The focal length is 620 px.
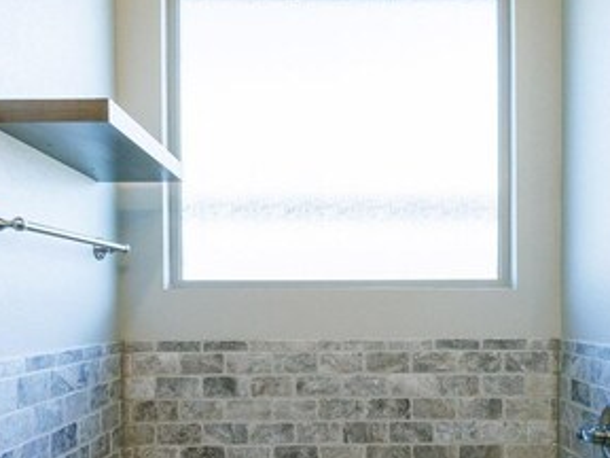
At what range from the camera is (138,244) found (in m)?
1.99

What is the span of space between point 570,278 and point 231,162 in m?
1.14

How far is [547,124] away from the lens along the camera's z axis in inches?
76.6

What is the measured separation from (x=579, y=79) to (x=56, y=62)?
1.39 meters

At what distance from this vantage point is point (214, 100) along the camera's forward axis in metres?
2.14

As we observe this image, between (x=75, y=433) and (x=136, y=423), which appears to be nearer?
(x=75, y=433)

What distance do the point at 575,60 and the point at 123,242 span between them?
4.82ft

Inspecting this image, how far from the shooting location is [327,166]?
2.09 meters

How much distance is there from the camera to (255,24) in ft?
7.14

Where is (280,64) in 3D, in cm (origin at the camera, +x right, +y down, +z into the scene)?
(-7, -53, 215)

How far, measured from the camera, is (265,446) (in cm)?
186

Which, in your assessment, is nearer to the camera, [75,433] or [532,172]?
[75,433]

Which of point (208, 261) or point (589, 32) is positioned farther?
point (208, 261)

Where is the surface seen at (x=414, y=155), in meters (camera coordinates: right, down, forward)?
(0.37, -0.23, 2.08)

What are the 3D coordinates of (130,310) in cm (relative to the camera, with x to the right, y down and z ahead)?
(-54, 26, 197)

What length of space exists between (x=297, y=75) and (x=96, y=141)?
909 millimetres

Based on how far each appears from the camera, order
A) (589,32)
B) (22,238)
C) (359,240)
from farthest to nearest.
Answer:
(359,240) → (589,32) → (22,238)

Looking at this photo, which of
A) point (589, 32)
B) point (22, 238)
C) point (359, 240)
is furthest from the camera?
point (359, 240)

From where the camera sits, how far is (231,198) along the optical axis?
82.5 inches

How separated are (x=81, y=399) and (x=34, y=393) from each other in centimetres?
25

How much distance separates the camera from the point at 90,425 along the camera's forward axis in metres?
1.66

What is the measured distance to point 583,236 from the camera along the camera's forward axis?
1.72m

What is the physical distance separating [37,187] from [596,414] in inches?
58.0
